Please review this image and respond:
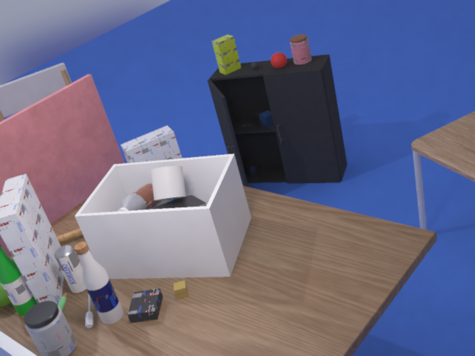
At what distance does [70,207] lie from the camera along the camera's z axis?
7.310 ft

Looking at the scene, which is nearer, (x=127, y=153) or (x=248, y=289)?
(x=248, y=289)

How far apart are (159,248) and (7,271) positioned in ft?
1.307

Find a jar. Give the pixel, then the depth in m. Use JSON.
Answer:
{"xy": [50, 329], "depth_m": 1.402}

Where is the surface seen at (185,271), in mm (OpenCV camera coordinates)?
(-139, 250, 1601)

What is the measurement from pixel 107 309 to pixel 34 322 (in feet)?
0.588

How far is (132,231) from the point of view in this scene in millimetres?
1564

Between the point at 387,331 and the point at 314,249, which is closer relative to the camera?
the point at 314,249

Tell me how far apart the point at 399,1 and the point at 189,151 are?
9.131 feet

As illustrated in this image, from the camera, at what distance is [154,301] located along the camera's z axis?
1512mm

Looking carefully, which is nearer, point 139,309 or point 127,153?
point 139,309

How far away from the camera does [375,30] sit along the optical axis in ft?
16.163

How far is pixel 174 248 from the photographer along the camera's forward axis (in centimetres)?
156.4

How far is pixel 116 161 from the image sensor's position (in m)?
2.350

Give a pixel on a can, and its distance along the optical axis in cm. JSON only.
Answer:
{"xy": [70, 268], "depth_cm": 161.6}

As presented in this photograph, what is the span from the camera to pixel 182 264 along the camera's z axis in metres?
1.588

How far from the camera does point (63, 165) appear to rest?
7.129 feet

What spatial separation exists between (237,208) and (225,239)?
0.139 meters

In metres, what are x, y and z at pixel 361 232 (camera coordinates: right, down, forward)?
(0.329, 0.145, 1.603)
